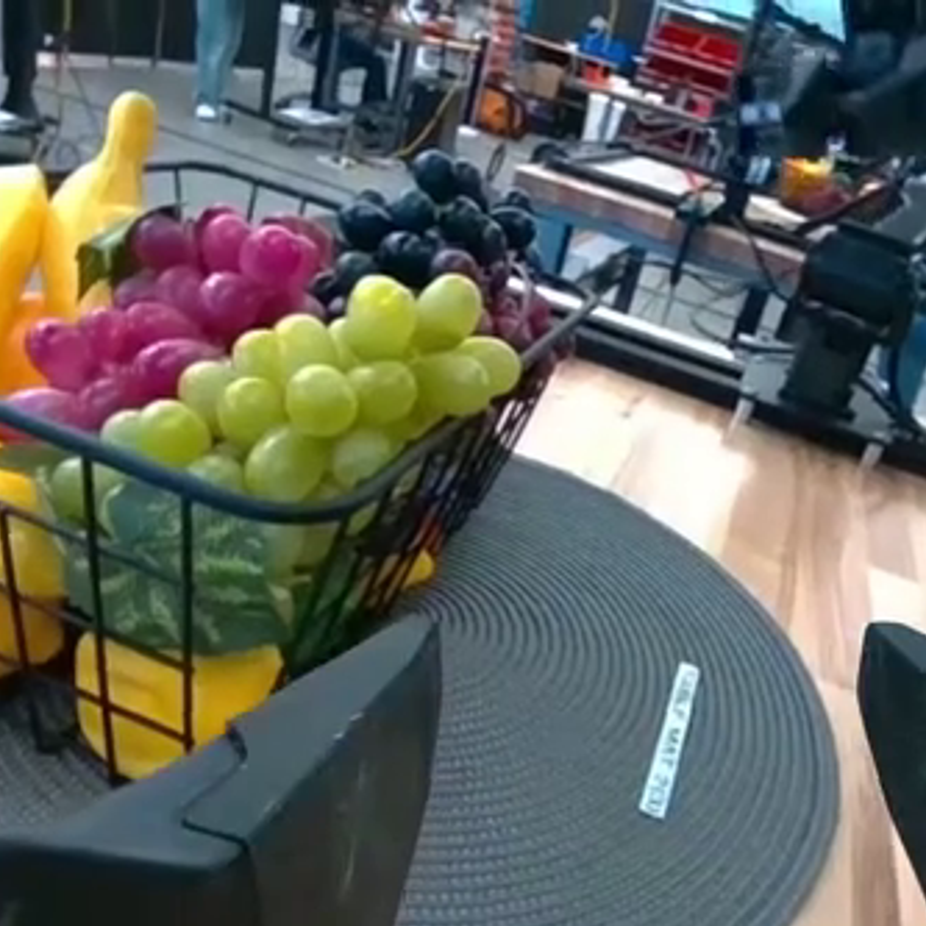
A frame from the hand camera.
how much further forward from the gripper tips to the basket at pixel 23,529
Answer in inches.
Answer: In the pointing direction, the distance still to close between the jaws and the basket at pixel 23,529 is 4.5 inches.
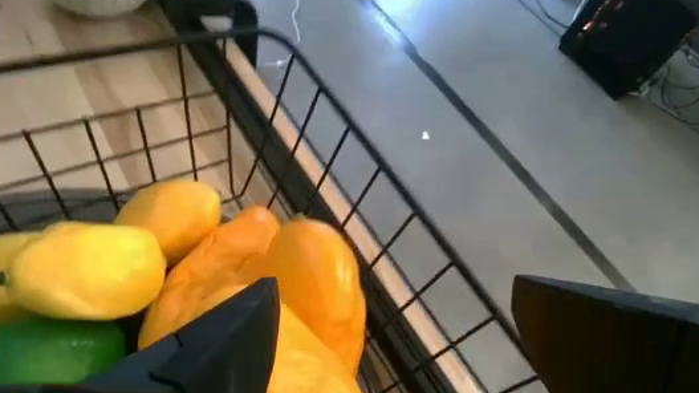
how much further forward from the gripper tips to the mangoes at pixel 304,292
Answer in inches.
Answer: In the pointing direction, the distance still to close between the jaws and the mangoes at pixel 304,292 is 3.6 inches.
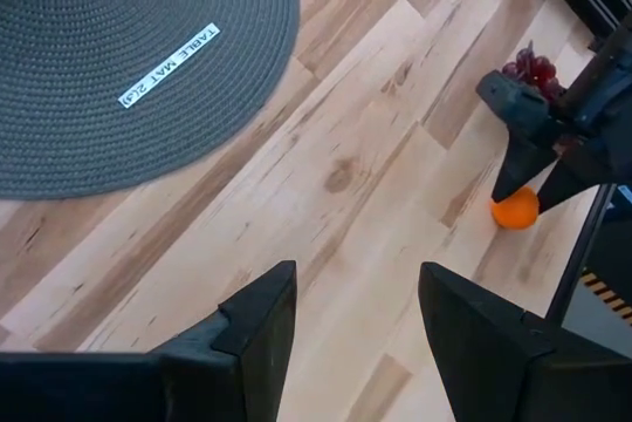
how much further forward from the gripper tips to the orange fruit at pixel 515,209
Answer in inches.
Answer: In the pointing direction, the distance still to close between the jaws and the orange fruit at pixel 515,209 is 9.2 inches.
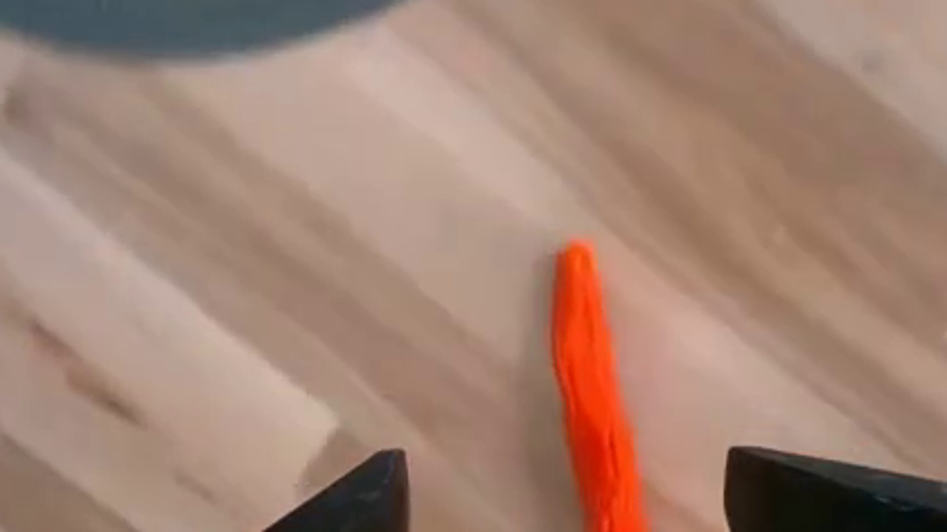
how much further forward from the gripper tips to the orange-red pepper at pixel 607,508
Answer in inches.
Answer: In the pointing direction, the distance still to close between the jaws and the orange-red pepper at pixel 607,508 is 3.0 inches.
